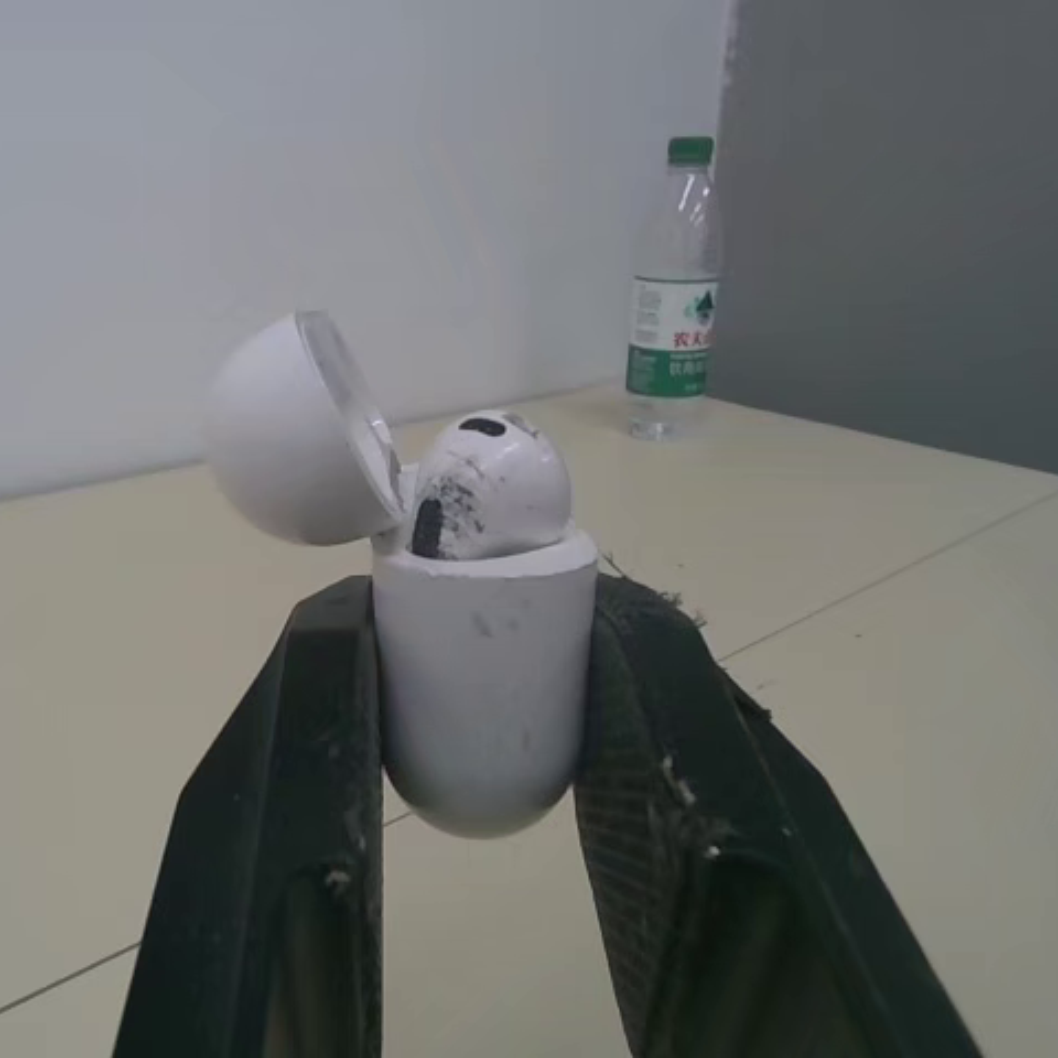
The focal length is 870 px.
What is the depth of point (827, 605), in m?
0.446
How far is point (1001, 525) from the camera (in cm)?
54.5
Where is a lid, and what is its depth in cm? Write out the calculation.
Pixel: (298, 450)
Edge pixels: (245, 342), (345, 541)
Size in pixels = √((345 - 245)² + (541 - 342)²) = 223 px
Physical size ≈ 1.9 cm
Distance from the camera = focal length · physical size / size in pixels = 870 · 1.9 / 223 = 7.4 cm
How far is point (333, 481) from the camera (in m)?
0.073
